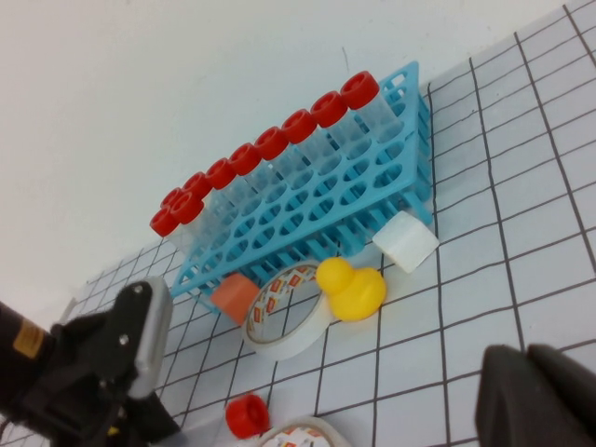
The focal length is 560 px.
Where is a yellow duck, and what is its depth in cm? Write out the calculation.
Pixel: (357, 291)
Edge pixels: (338, 257), (368, 316)
Span in pixels = sqrt((368 - 338)^2 + (316 - 257)^2) = 66 px
Actual span: about 4.6 cm
Distance = focal length * actual span / span in pixels = 560 * 4.6 / 66 = 39.0 cm
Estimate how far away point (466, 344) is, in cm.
32.8
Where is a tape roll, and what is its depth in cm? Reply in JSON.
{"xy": [289, 345], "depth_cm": 41.1}
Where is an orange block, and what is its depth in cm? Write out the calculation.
Pixel: (237, 292)
Edge pixels: (225, 312), (250, 281)
Span in pixels = sqrt((250 - 225)^2 + (312 - 281)^2) = 40 px
Actual span: about 3.4 cm
Distance = focal length * actual span / span in pixels = 560 * 3.4 / 40 = 47.6 cm
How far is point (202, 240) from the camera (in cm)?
51.9
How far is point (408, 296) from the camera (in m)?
0.384
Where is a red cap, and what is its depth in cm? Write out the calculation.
Pixel: (360, 88)
Edge pixels: (344, 101), (375, 79)
Span in pixels = sqrt((375 - 344)^2 + (101 - 79)^2) = 38 px
Actual span: about 2.8 cm
Distance = focal length * actual span / span in pixels = 560 * 2.8 / 38 = 41.3 cm
